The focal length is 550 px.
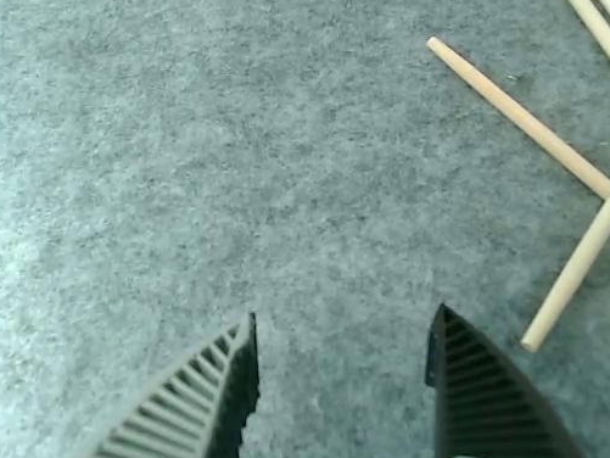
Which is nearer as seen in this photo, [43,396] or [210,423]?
[210,423]

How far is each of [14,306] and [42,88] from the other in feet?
0.283

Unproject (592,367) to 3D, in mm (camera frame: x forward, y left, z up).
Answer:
(139, -74, -35)

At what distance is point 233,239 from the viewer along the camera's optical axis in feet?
0.563

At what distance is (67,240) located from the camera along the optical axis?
0.594 feet

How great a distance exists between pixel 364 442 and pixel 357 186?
0.075m

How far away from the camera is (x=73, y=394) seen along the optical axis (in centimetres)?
15.9

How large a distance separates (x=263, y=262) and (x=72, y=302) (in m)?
0.061

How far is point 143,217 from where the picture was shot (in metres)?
0.180

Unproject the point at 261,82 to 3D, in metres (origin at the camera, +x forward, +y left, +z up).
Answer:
(0.196, 0.015, 0.052)

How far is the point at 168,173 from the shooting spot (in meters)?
0.186

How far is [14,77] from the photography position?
21.6 cm

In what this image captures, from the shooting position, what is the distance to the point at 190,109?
19.6 cm

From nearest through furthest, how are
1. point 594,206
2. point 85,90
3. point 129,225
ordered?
point 594,206 → point 129,225 → point 85,90

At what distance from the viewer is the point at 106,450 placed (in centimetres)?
8.6

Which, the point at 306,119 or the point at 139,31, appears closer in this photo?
the point at 306,119

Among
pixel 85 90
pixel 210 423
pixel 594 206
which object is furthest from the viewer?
pixel 85 90

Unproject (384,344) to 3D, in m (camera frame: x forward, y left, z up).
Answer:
(0.151, -0.022, -0.032)

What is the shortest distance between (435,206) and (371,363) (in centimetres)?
5.1

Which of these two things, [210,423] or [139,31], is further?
[139,31]

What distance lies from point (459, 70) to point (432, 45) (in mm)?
14

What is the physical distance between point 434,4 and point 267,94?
2.68 inches

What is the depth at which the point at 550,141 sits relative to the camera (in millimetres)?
164
